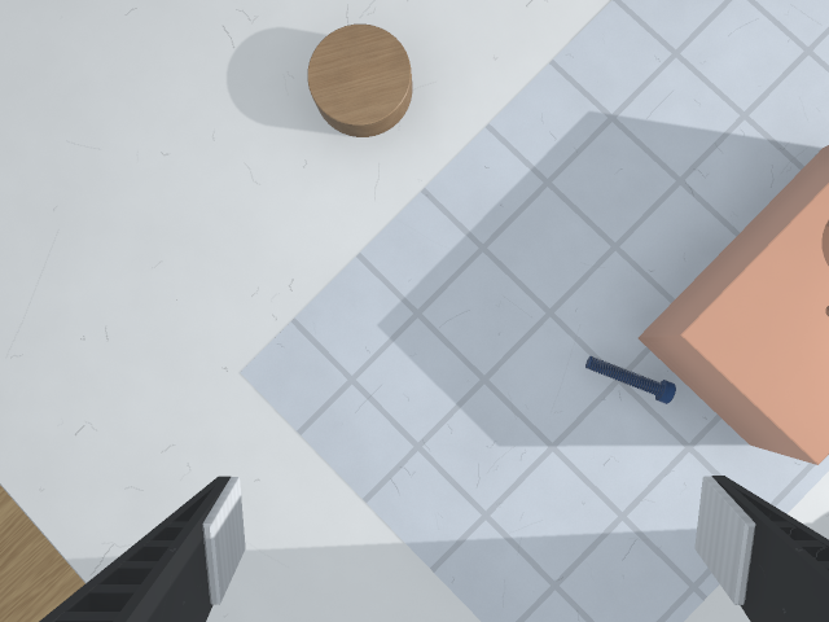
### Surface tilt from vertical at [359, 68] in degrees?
90

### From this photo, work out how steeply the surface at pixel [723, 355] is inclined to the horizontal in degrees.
0

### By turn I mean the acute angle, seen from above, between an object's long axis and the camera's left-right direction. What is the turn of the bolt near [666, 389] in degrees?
21

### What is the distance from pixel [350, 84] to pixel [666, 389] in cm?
24.4

